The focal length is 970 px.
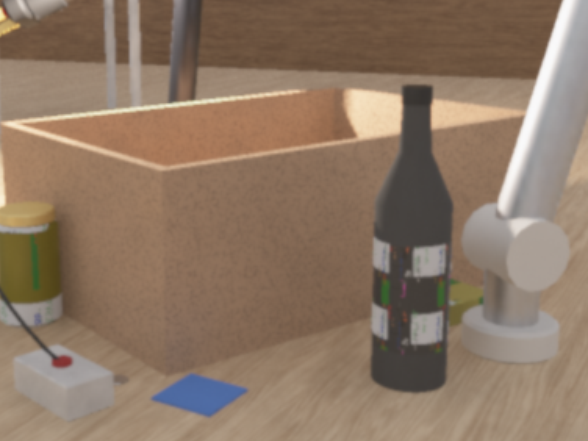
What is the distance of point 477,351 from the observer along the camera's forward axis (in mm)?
1080

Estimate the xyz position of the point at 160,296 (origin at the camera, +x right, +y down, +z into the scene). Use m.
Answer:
(-0.138, 0.079, 0.994)

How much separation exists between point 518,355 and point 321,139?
25.34 inches

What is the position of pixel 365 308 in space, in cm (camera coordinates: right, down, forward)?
(8.4, 10.5, 118.5)

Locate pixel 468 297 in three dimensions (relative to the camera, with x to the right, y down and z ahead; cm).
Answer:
(20.5, 9.1, 118.9)

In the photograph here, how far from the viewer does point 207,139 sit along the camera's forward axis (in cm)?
146.0

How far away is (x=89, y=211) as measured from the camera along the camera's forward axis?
1.09m

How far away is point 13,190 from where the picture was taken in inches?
49.12

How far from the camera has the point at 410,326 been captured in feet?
3.19

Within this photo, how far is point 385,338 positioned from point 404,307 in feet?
0.14

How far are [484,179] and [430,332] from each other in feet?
1.19

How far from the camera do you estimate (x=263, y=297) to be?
3.531ft

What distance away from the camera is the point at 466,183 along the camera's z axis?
4.137 feet

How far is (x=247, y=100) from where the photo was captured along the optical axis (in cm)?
149.6

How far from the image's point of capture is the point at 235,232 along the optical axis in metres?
1.03
